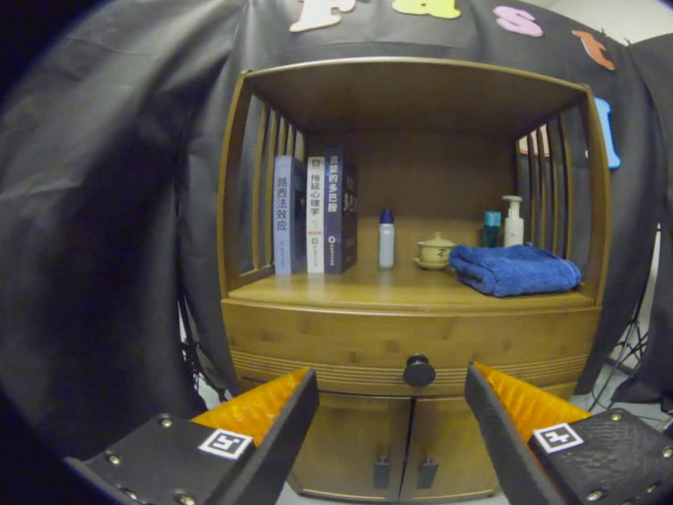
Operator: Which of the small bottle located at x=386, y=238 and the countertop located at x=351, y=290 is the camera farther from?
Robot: the small bottle
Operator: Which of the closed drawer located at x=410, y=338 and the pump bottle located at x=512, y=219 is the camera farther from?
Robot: the pump bottle
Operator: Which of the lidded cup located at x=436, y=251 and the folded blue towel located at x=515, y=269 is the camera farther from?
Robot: the lidded cup
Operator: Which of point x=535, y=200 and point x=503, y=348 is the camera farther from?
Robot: point x=535, y=200
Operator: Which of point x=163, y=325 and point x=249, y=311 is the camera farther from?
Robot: point x=163, y=325
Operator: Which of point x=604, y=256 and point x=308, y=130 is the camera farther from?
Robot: point x=308, y=130
